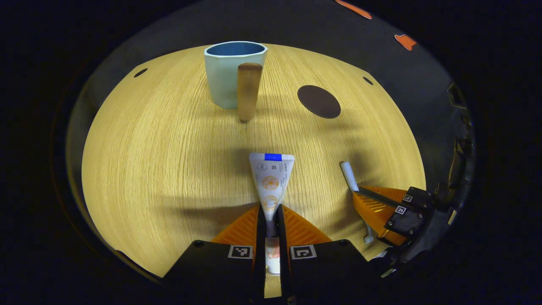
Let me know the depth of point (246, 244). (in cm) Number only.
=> 6.9
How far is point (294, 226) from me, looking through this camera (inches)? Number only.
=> 3.6
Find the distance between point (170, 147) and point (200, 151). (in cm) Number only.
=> 5.6
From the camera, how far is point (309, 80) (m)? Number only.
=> 0.259
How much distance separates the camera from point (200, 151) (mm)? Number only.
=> 168
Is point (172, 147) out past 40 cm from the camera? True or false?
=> false
